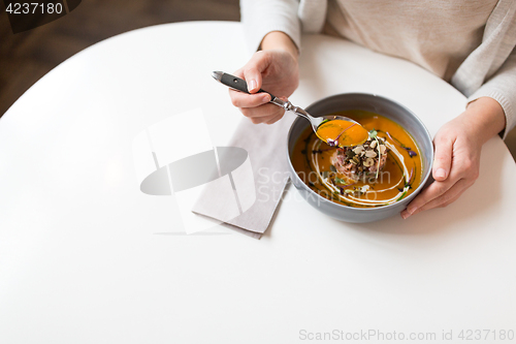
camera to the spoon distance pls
Maybe 594 millimeters.
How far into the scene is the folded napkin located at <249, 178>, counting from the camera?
The folded napkin located at <249, 178> sits about 608 millimeters away.
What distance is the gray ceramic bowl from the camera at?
It's about 616 millimeters away.
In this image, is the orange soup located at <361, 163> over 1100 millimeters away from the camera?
No.
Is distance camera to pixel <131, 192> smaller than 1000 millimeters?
Yes.
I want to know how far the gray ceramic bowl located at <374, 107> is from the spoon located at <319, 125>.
~74 millimeters
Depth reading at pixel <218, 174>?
Its depth is about 610 millimeters.
